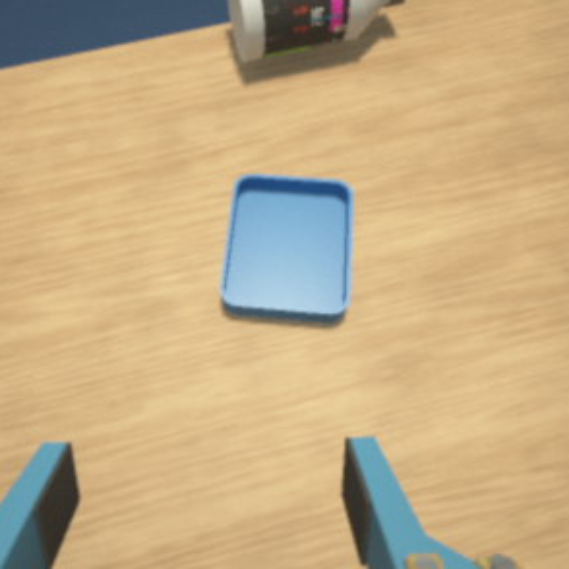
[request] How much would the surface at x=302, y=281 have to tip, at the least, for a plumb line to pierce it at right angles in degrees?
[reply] 0°
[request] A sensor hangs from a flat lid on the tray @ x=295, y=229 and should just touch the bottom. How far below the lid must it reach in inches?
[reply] 0.5 inches
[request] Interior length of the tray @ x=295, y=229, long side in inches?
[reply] 3.9 inches
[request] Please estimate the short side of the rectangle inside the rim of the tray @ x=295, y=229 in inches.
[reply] 3.1 inches
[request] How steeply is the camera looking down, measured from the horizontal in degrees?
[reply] 65°
